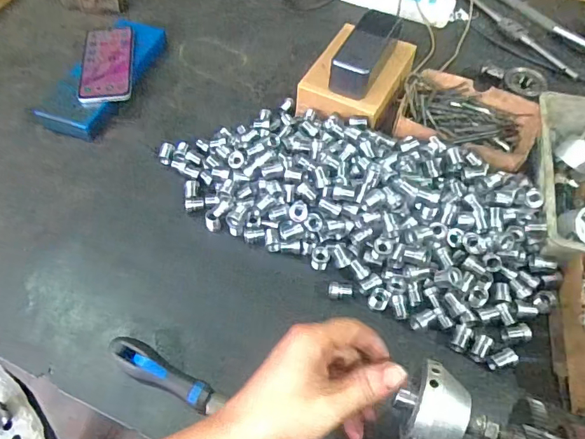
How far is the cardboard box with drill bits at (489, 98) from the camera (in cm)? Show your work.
Opposite edges: (403, 96), (536, 140)
Real span parallel to the image plane: about 19.4 cm
Apparent span = sqrt((536 - 403)^2 + (140 - 96)^2) = 140 px
Focal length: about 440 px
Distance from the camera = focal length * real span / apparent span = 440 * 19.4 / 140 = 61.0 cm
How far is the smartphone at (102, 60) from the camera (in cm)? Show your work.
Opposite edges: (106, 28), (106, 102)
Real span parallel to the image plane: about 11.5 cm
Apparent span = 102 - 28 = 74 px
Distance from the camera = focal length * real span / apparent span = 440 * 11.5 / 74 = 68.4 cm
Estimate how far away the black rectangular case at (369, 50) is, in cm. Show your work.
Opposite edges: (388, 13), (339, 94)
Real span parallel to the image plane: about 13.2 cm
Apparent span = sqrt((388 - 339)^2 + (94 - 13)^2) = 95 px
Distance from the camera = focal length * real span / apparent span = 440 * 13.2 / 95 = 61.1 cm
